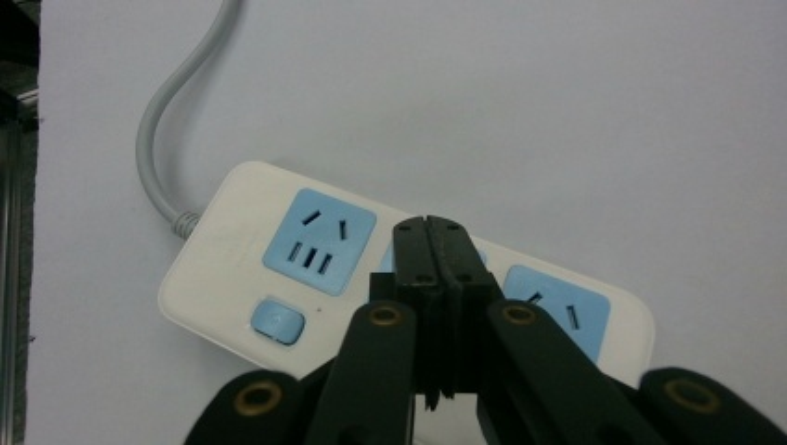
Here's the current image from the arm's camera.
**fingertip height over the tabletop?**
59 mm

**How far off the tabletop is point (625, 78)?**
0 mm

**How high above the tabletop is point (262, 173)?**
28 mm

